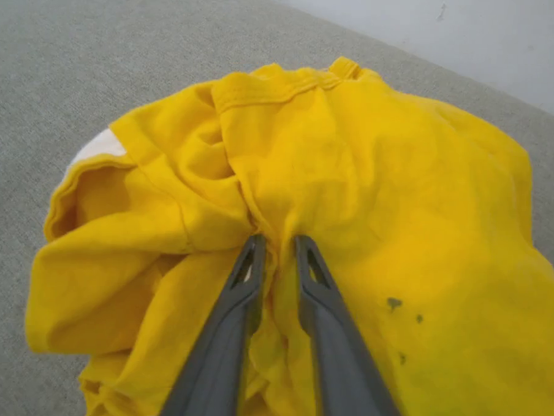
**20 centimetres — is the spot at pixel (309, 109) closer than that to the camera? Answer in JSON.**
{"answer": true}

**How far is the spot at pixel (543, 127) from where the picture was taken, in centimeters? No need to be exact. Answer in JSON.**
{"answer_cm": 22}

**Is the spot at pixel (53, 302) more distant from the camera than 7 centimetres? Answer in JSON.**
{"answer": true}

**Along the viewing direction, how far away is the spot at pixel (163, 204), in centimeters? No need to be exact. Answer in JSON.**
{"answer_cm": 10}

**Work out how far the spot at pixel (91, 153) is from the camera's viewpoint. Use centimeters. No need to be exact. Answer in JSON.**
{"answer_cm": 10}

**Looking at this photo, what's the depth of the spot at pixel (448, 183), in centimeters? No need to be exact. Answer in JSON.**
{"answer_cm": 11}

